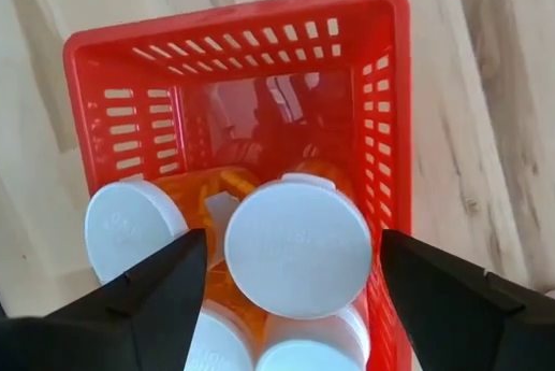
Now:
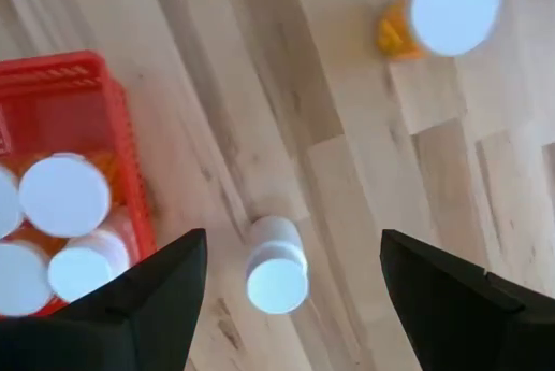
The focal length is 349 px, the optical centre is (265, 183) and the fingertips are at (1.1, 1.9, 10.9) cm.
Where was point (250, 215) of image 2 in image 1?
[538, 281]
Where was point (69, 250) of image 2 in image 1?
[293, 342]
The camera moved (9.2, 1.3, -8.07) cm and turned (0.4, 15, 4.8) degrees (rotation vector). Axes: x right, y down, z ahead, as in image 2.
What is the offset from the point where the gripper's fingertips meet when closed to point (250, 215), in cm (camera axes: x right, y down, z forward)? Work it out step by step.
In image 1: (538, 281)
Lens distortion: small
With the camera's turn undone = (538, 281) rotated by (-0.4, -15, -4.8) degrees = (420, 253)
Disparity in x = 420 - 250 = 170 px
Pixels from centre = 420 - 265 = 155 px
Depth = (focal length * move right - pixels from centre * move ahead) / disparity = (349 * 9.2 - 155 * (-8.07)) / 170 = (3210.8 - (-1250.85)) / 170 = 4461.65 / 170 = 26.2 cm
Right of the camera = (x - centre x) * depth / focal length = (250 - 265) * 26.2 / 349 = -1.1 cm
Down from the camera = (y - centre y) * depth / focal length = (215 - 183) * 26.2 / 349 = 2.4 cm
From the fingertips = (right, down, depth) - fingertips = (-1.1, 2.4, 26.2) - (1.1, 1.9, 10.9) = (-2.2, 0.5, 15.3) cm
If I closed now, would that point be between the fingertips? no
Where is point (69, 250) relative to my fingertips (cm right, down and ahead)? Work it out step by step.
In image 1: (293, 342)
Lens distortion: small
With the camera's turn undone = (293, 342) rotated by (-0.4, -15, -4.8) degrees = (215, 347)
Disparity in x = 215 - 69 = 146 px
Pixels from centre = 215 - 265 = -50 px
Depth = (focal length * move right - pixels from centre * move ahead) / disparity = (349 * 9.2 - (-50) * (-8.07)) / 146 = (3210.8 - 403.5) / 146 = 2807.3 / 146 = 19.2 cm
Right of the camera = (x - centre x) * depth / focal length = (69 - 265) * 19.2 / 349 = -10.8 cm
Down from the camera = (y - centre y) * depth / focal length = (250 - 183) * 19.2 / 349 = 3.7 cm
From the fingertips = (right, down, depth) - fingertips = (-10.8, 3.7, 19.2) - (1.1, 1.9, 10.9) = (-11.9, 1.8, 8.3) cm
If I closed now, would that point be between the fingertips? no
